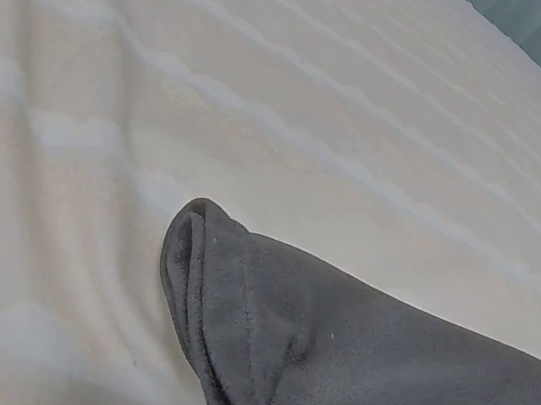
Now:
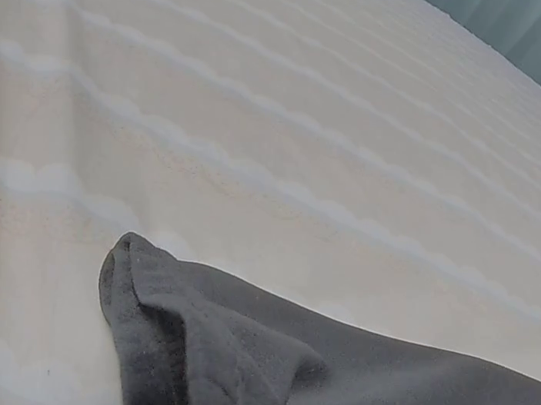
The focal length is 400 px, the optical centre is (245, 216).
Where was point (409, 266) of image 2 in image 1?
[461, 253]
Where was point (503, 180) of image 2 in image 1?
[534, 172]
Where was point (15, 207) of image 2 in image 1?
[56, 165]
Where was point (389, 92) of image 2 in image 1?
[427, 74]
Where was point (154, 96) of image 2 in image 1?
[203, 54]
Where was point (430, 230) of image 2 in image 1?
[477, 218]
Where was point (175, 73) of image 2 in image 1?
[222, 32]
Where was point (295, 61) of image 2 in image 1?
[338, 33]
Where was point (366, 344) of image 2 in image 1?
[436, 334]
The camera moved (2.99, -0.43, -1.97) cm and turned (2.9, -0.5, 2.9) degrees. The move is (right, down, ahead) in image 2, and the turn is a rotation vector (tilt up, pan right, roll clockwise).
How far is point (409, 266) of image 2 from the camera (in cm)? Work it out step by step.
Match in image 1: (461, 253)
Lens distortion: too large to triangulate
Depth: about 23.6 cm
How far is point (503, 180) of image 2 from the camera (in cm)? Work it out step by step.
Match in image 1: (534, 172)
Lens distortion: too large to triangulate
Depth: about 39.8 cm
